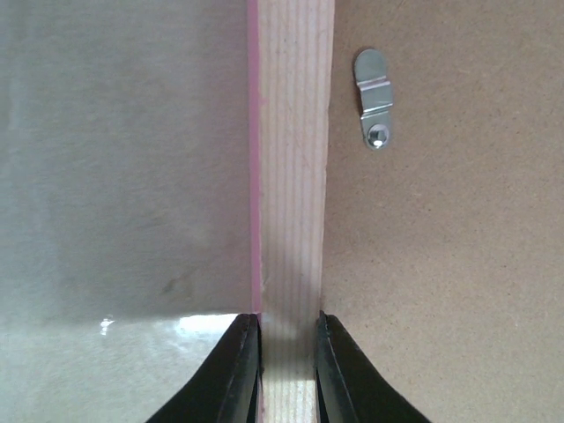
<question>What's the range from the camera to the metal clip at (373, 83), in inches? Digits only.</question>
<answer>4</answer>
